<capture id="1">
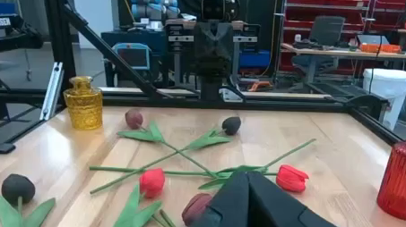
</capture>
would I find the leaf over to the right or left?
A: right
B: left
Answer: B: left
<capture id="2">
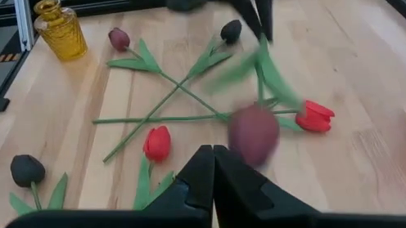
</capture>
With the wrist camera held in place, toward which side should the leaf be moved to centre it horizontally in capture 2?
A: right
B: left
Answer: A: right
